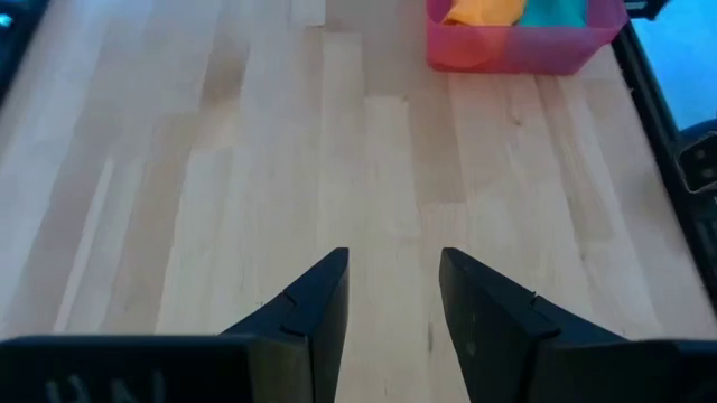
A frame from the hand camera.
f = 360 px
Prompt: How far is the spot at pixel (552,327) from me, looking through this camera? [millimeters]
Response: 60

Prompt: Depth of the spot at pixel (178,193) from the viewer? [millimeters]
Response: 365

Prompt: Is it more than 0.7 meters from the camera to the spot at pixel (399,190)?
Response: no

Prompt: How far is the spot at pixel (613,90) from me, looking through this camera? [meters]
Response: 0.384

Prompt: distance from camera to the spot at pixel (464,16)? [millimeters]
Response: 372

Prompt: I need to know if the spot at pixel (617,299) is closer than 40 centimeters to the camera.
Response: yes

